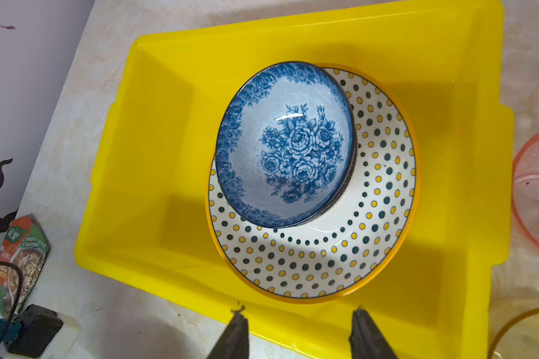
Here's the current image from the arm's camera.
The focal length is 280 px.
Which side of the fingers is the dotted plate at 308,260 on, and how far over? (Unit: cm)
1.2 to the right

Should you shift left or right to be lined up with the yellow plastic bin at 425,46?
right

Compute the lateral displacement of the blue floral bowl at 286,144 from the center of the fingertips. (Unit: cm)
0.8 to the left

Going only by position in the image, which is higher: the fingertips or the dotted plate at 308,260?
the dotted plate at 308,260

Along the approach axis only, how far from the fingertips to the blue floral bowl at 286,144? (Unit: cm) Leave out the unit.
17.7

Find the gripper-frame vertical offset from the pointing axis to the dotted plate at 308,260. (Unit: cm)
10.0 down

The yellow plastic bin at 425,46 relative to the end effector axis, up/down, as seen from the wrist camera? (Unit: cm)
6.4 up

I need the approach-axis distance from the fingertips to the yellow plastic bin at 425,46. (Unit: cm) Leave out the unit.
19.1

